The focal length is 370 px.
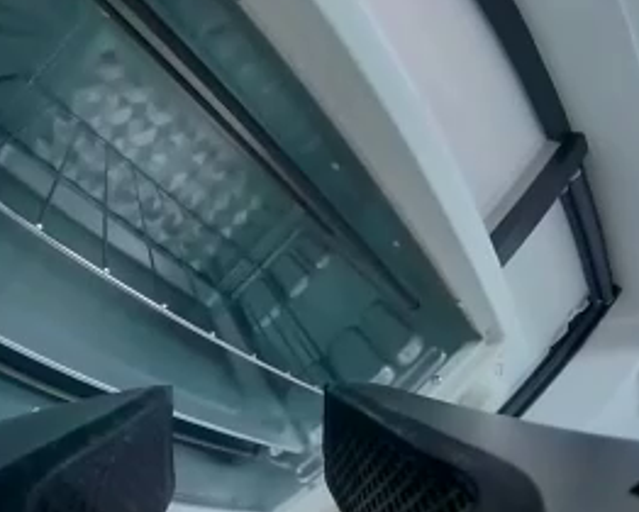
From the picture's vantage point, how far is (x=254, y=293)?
39.6 centimetres

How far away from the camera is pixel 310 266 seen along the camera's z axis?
0.373 m

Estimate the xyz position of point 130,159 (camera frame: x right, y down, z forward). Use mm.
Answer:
(-170, -86, 297)

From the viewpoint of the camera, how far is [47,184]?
25.5 cm

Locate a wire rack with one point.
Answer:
[103,227]

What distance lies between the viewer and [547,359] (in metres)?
1.542

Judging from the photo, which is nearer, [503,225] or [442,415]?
[442,415]

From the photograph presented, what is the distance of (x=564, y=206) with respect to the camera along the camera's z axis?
3.807ft

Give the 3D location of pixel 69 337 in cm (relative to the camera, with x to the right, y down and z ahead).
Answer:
(-12.5, 4.6, 16.1)

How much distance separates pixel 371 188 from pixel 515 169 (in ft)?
3.650

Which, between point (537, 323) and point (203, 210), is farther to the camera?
point (537, 323)

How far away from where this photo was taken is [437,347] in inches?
10.45

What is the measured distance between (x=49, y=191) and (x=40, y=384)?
173mm

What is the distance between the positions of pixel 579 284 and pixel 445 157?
66.00 inches

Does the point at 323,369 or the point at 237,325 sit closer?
the point at 323,369

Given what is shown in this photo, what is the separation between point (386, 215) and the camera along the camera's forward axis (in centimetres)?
16.7

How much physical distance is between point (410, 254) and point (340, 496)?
12.4cm

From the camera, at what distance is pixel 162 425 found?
9.0cm
